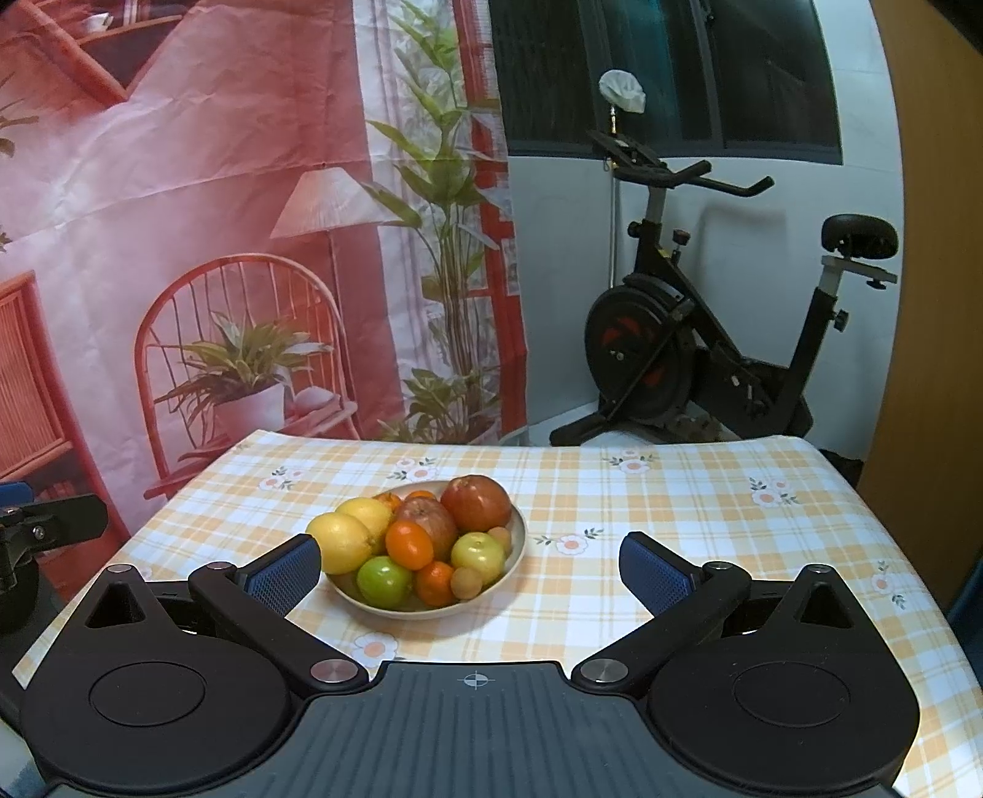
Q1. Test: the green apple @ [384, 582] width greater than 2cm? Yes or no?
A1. yes

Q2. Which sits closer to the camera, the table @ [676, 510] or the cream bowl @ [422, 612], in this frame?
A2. The cream bowl, by the look of it.

